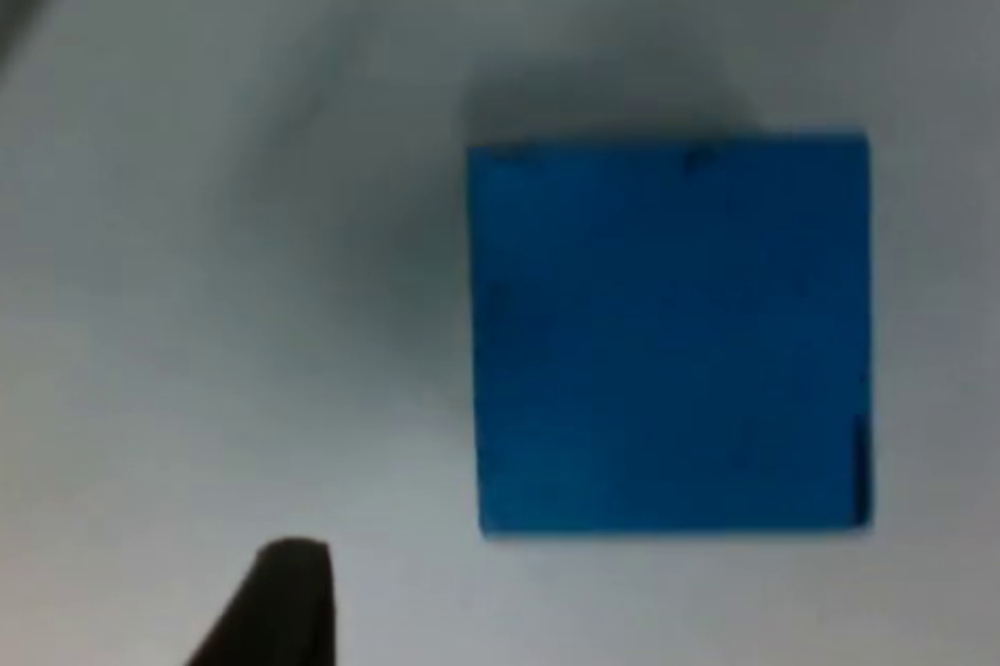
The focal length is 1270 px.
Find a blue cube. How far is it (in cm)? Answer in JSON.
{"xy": [671, 290], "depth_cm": 16.2}
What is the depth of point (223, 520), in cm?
21.9
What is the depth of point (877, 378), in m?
0.210
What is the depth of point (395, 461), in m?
0.216
